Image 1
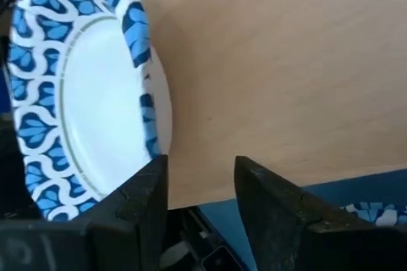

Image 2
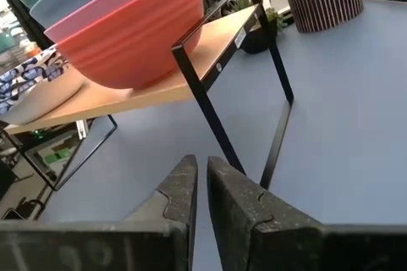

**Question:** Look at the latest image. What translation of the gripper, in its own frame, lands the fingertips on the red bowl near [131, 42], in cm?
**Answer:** Shift 4.9 cm left, 3.6 cm up and 14.4 cm forward.

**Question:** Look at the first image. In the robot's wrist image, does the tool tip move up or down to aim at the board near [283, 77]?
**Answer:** Head up to aim at the board near [283, 77].

